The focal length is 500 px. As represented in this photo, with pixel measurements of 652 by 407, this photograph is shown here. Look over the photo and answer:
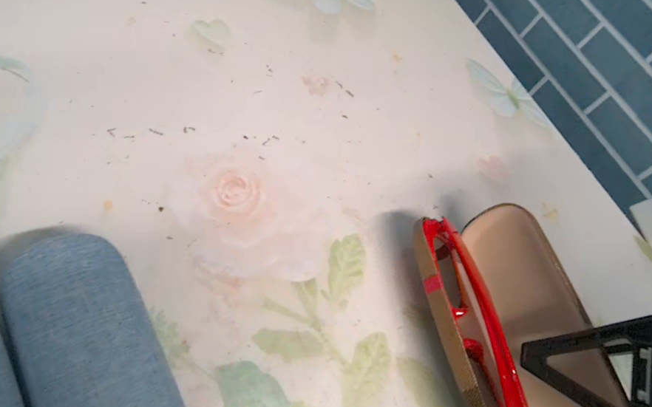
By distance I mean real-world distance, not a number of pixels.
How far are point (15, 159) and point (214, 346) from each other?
0.16m

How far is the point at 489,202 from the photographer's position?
0.48 metres

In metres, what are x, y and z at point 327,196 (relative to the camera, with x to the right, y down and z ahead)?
(-0.002, -0.005, 0.382)

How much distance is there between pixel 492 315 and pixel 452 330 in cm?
2.9

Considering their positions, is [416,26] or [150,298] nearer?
[150,298]

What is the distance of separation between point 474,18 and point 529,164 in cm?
27.5

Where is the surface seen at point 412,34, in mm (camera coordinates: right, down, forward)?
(94, -182, 573)

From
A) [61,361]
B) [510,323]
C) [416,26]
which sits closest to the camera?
[61,361]

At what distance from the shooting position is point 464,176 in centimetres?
48.0

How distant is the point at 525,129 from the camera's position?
583 millimetres

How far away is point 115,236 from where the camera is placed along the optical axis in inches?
11.20

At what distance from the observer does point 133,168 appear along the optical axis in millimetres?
311

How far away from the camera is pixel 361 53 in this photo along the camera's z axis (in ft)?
1.66

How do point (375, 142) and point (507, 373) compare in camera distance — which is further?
point (375, 142)

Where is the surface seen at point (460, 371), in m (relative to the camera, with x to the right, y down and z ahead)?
(0.079, 0.095, 0.326)

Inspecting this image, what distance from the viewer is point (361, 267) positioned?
36.5cm

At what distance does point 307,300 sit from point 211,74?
184mm

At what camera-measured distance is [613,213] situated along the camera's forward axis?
57.9cm

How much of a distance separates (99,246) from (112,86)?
0.14 meters

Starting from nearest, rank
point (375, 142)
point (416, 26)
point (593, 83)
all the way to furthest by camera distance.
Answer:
1. point (375, 142)
2. point (416, 26)
3. point (593, 83)

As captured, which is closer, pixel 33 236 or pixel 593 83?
pixel 33 236

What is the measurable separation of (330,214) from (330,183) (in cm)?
2.7

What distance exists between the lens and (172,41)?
1.263 ft
